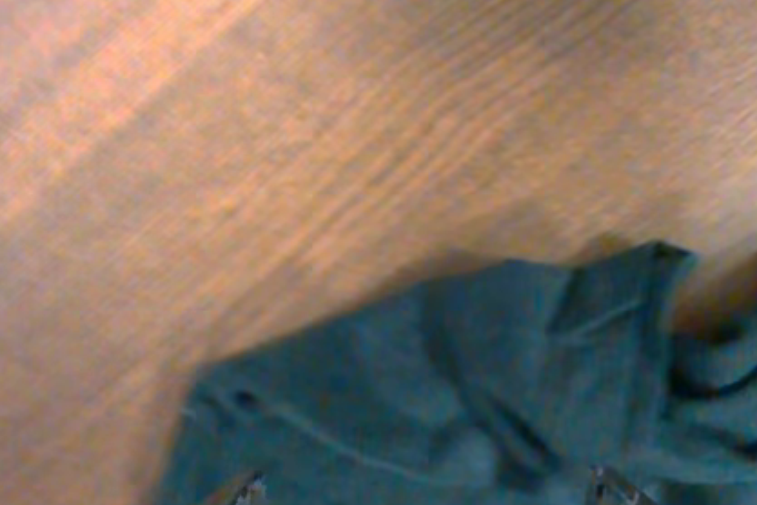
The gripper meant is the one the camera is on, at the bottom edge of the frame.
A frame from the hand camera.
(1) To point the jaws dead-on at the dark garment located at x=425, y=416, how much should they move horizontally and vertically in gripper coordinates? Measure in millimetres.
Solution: left by 1 millimetre, down by 60 millimetres
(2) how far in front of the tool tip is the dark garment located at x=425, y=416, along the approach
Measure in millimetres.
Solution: 97 millimetres
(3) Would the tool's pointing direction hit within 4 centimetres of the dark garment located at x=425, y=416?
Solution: nope
